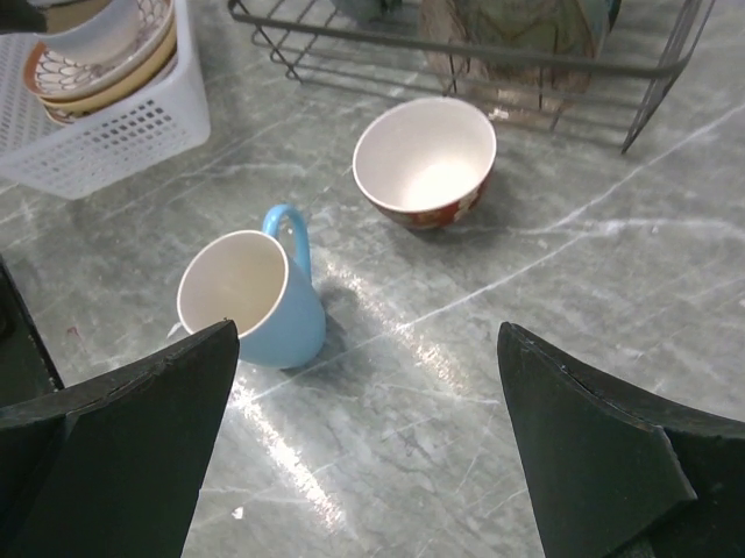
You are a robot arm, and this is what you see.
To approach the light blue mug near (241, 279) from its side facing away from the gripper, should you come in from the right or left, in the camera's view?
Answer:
left
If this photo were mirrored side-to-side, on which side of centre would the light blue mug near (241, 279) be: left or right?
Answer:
right
